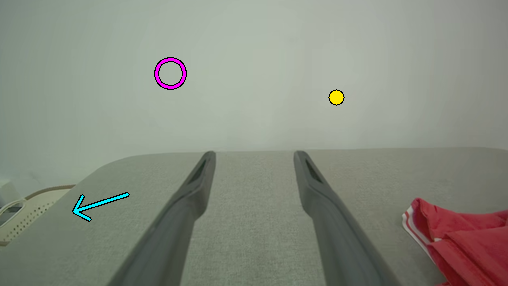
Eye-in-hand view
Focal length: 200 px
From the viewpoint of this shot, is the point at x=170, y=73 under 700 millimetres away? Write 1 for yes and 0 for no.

1

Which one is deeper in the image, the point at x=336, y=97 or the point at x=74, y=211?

the point at x=336, y=97

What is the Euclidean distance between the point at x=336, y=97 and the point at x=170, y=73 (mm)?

467 millimetres

